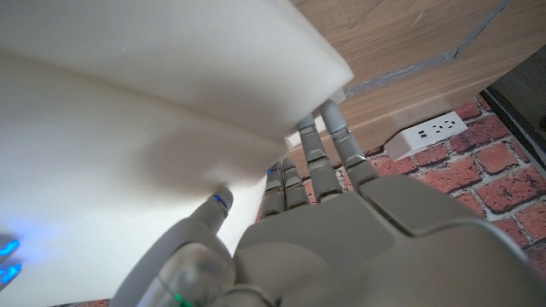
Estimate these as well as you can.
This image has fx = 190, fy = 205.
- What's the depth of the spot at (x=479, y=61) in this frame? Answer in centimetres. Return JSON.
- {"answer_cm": 25.0}
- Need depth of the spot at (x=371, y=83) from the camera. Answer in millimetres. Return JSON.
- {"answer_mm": 205}
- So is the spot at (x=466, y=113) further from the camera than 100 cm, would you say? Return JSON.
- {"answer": false}
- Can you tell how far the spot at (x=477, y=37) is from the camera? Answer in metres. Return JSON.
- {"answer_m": 0.198}
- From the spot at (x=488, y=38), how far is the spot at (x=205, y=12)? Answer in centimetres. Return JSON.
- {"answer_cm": 30.6}
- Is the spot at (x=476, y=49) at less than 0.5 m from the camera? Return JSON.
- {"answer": true}
